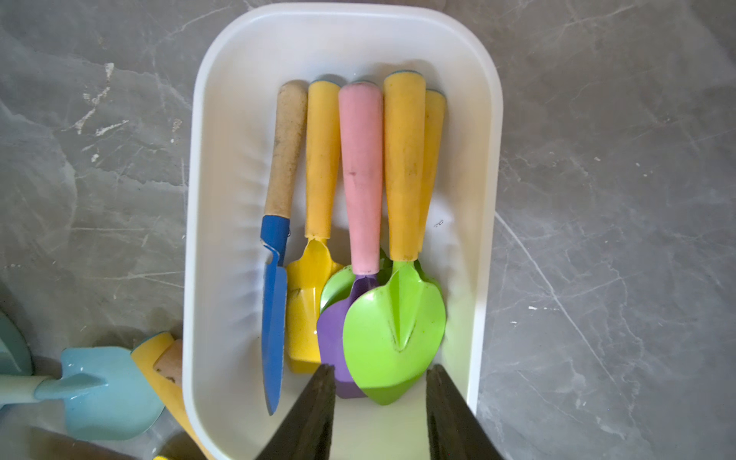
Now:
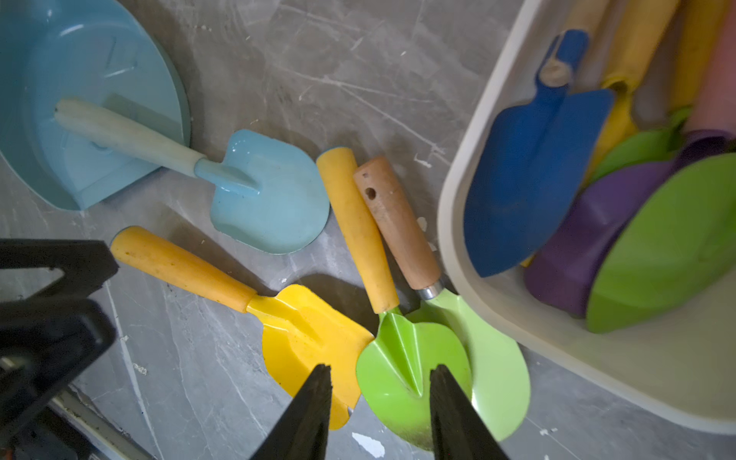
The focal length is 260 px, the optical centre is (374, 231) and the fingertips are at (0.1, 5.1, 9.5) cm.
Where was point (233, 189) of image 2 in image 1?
[81, 394]
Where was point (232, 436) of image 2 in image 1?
out of view
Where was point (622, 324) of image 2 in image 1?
[398, 393]
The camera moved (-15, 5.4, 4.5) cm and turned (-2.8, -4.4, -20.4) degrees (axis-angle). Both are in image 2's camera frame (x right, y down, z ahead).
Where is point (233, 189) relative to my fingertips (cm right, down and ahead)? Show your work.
Match in image 1: (81, 394)
Lens distortion: small
With the camera's turn undone = (81, 394) rotated by (2.8, 4.4, 20.4) degrees = (96, 268)
Disparity in x = 96 - 233 = -137 px
Pixels from centre = 96 - 374 = -278 px
Depth = (focal length · move right - pixels from centre · move ahead) / disparity = (260 · (-15) - (-278) · 4.5) / (-137) = (-3900 - (-1251)) / (-137) = -2649 / (-137) = 19.3 cm
Right of the camera ≈ -10.6 cm
Down from the camera ≈ -2.9 cm
Offset = (right, down, depth) - fingertips = (-10.6, -2.9, 19.3) - (0.1, 5.1, 9.5) = (-10.7, -8.0, 9.8) cm
Is that point where the fingertips would close? no
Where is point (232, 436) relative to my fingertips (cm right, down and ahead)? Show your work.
Match in image 1: out of view, so can't triangulate
Depth ≈ 21.4 cm
Right of the camera ≈ -11.8 cm
Down from the camera ≈ 15.9 cm
Offset = (right, down, depth) - fingertips = (-11.8, 15.9, 21.4) - (0.1, 5.1, 9.5) = (-11.9, 10.8, 11.9) cm
Is that point where the fingertips would close? no
